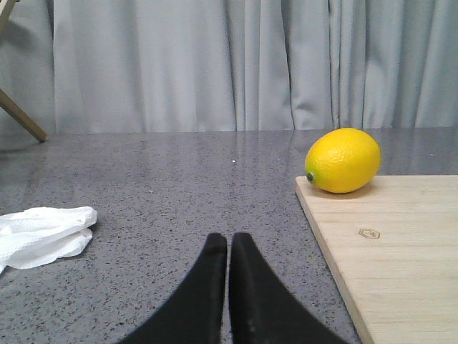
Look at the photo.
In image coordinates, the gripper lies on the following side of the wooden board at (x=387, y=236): left.
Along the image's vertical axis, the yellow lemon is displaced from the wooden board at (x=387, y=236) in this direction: up.
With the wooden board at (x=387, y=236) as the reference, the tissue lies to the left in the picture.
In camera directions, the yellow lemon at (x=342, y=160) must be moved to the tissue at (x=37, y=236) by 278 mm to the left, 64 mm down and 42 mm back.
